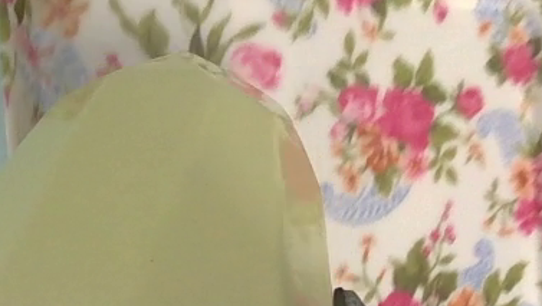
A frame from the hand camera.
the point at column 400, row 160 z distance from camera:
9.3 in
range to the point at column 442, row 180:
9.6 in
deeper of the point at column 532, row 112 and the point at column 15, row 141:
The point at column 532, row 112
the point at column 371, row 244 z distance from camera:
9.0 in
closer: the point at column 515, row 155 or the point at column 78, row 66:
The point at column 78, row 66
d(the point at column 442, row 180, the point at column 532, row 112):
2.1 in
